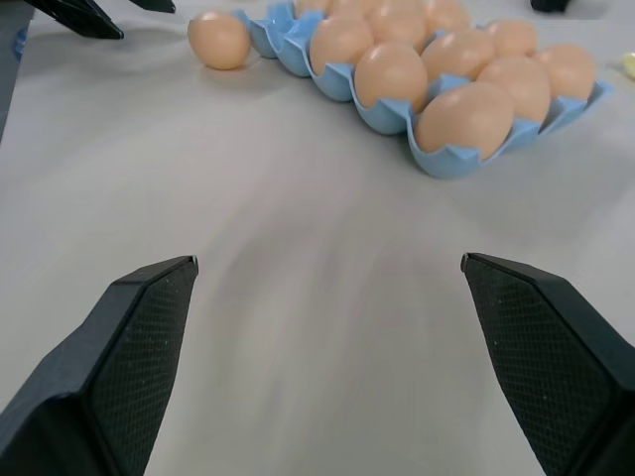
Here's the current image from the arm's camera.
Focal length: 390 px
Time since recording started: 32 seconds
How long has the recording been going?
The recording has been going for 32 seconds.
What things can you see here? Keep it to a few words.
Brown eggs, a blue tray, black gripper fingers
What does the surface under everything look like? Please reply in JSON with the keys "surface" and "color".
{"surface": "smooth flat tabletop", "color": "whitish grey"}
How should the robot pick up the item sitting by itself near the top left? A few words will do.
Gently, with a light grip
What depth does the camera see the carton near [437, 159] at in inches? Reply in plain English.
7.6 in or so.
